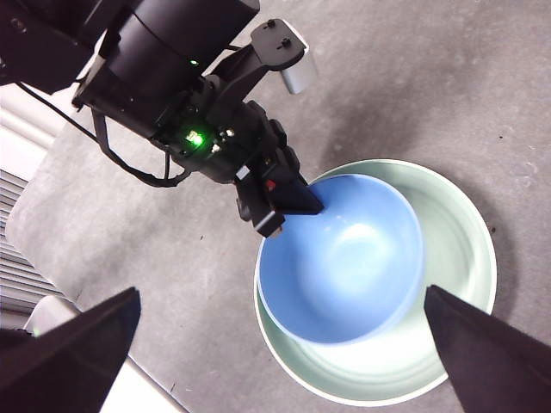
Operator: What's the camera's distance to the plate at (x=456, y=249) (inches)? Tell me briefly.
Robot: About 12.1 in.
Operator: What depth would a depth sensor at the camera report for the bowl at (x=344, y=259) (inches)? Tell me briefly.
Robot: Depth: 13.6 in.
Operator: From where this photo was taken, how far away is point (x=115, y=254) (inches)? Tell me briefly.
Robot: Depth: 20.4 in.
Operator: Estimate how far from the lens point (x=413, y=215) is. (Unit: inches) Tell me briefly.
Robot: Close to 10.6 in.
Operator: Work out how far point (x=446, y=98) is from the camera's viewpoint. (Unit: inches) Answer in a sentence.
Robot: That's 14.4 in.
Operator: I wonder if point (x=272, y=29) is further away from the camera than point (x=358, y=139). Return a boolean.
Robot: false
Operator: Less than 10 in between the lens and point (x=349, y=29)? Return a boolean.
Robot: false
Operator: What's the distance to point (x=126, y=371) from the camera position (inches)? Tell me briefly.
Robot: 16.8 in, roughly.
